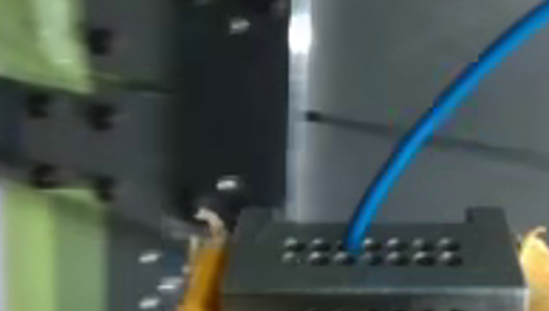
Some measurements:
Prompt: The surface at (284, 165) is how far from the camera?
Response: Roughly 307 mm from the viewpoint.

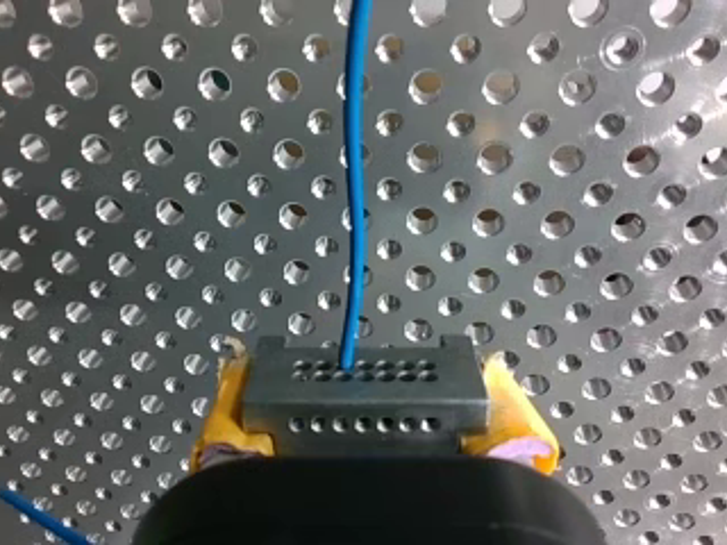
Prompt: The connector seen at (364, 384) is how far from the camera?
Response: Roughly 121 mm from the viewpoint.

